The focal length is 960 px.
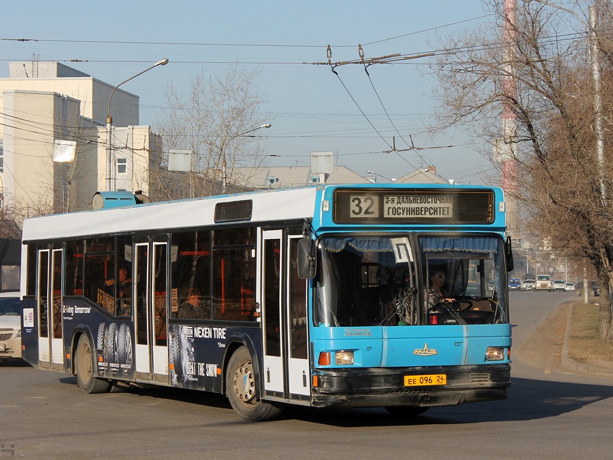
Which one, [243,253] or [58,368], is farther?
[58,368]

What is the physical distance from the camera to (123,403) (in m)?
14.0

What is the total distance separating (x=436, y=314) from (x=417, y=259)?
0.63m

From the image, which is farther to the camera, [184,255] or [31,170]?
[31,170]

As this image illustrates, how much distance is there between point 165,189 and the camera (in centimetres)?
4650

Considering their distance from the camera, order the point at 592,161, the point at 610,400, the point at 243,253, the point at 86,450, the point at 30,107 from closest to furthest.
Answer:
the point at 86,450, the point at 243,253, the point at 610,400, the point at 592,161, the point at 30,107

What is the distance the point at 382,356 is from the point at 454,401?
1.03m

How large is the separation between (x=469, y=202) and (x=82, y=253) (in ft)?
23.6

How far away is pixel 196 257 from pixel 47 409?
308 cm

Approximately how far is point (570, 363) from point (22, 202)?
65268 mm

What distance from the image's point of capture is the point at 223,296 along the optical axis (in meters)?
11.9

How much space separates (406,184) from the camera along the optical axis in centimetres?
1087

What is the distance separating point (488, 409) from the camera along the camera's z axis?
1278 cm

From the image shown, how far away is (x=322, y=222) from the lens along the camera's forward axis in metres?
10.4

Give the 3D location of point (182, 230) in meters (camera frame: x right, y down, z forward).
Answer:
(-1.68, 0.01, 12.92)

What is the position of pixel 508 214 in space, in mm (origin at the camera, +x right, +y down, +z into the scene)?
(5684, -422, 27135)

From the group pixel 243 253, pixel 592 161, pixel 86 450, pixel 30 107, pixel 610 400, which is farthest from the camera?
pixel 30 107

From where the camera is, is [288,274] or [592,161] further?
[592,161]

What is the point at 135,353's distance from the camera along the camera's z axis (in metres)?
13.9

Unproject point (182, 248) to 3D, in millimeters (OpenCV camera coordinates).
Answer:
(-1675, 254, 12922)

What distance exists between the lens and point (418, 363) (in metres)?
10.4

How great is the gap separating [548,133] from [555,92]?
1112 mm

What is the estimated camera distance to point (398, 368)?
33.9 ft
